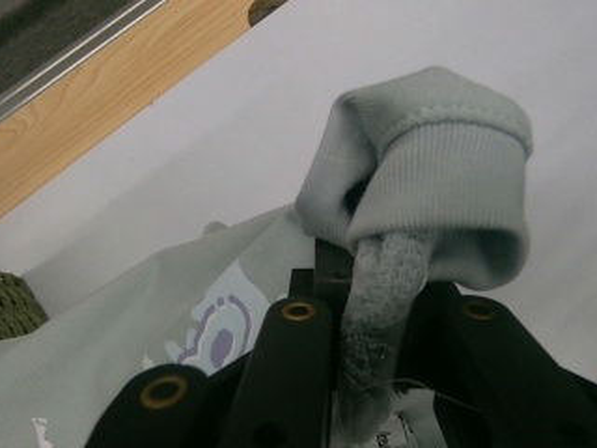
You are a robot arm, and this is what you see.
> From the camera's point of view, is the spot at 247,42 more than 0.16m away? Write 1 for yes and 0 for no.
1
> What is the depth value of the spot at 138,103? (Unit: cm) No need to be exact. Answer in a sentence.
The z-distance from the camera to the spot at 138,103 is 39cm.
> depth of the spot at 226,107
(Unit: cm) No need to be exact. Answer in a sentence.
The estimated depth of the spot at 226,107 from the camera is 36cm.
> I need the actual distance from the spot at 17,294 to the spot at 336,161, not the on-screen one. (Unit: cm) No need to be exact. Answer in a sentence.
The straight-line distance between the spot at 17,294 and the spot at 336,161 is 33cm.
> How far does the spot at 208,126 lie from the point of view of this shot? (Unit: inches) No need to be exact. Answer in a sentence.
The camera is separated from the spot at 208,126 by 14in.
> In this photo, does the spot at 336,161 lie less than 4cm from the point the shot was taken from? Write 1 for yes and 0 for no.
0
